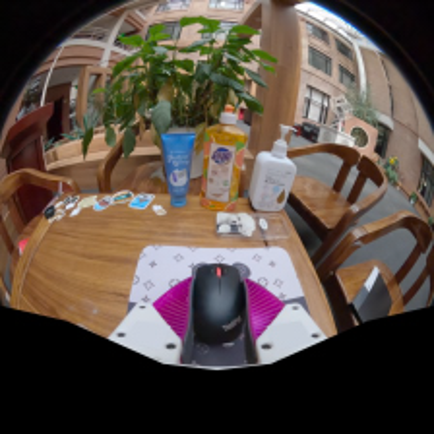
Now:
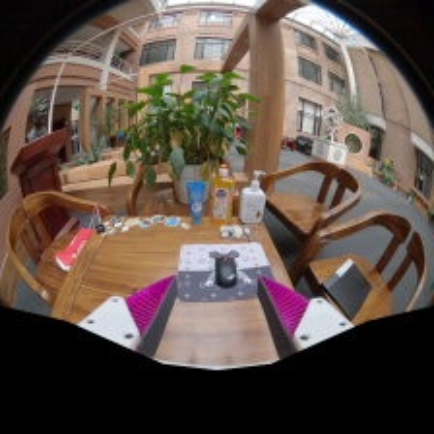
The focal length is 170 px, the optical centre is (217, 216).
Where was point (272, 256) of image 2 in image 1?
[306, 275]
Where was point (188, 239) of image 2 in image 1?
[160, 234]
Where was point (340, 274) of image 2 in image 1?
[368, 287]
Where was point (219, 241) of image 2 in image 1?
[214, 241]
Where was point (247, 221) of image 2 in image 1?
[262, 208]
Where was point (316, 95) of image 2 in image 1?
[325, 85]
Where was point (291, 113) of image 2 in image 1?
[298, 98]
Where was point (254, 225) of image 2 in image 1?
[273, 215]
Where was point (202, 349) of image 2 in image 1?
out of view
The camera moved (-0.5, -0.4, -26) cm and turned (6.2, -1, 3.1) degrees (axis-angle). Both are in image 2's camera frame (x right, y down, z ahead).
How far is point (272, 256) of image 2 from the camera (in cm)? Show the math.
Match in image 1: (306, 275)
Lens distortion: too large to triangulate
Estimated depth: about 49.4 cm
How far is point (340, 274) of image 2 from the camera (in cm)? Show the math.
Match in image 1: (368, 287)
Lens distortion: too large to triangulate
Estimated depth: about 58.3 cm
